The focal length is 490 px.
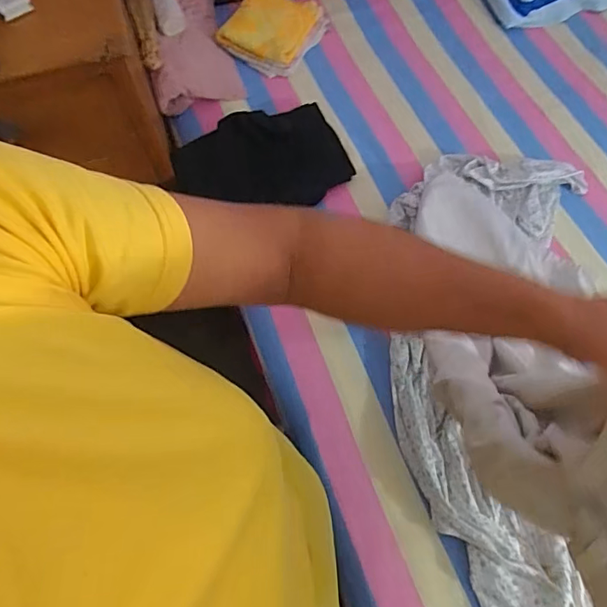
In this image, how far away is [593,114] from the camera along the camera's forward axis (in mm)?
1052

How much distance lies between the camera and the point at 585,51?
42.33 inches

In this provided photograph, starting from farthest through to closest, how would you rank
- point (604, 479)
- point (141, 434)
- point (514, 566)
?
point (514, 566)
point (604, 479)
point (141, 434)

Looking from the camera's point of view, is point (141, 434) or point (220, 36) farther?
point (220, 36)

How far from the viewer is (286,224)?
32.9cm

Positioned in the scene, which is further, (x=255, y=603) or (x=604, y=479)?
(x=604, y=479)

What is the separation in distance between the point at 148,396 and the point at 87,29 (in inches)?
29.88

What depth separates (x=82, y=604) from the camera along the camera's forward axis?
6.88 inches

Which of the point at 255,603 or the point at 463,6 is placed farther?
the point at 463,6

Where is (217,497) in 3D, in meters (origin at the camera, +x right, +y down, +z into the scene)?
(-0.036, 0.080, 0.222)

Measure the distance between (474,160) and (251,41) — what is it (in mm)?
526

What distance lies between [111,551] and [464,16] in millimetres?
1277

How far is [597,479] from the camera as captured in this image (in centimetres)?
31.7

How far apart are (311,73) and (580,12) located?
676 mm

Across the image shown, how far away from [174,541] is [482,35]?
1.262 meters

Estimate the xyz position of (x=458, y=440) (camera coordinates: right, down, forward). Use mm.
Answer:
(222, 189, 711)

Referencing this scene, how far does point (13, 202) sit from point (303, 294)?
20.1 cm

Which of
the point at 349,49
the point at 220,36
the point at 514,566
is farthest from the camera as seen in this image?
the point at 349,49

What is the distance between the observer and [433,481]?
0.676 m

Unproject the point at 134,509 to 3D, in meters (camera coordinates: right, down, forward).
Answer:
(-0.061, 0.074, 0.195)

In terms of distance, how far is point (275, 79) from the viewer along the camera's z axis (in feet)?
3.358

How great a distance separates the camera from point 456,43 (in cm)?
111.5

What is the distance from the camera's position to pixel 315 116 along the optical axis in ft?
3.166
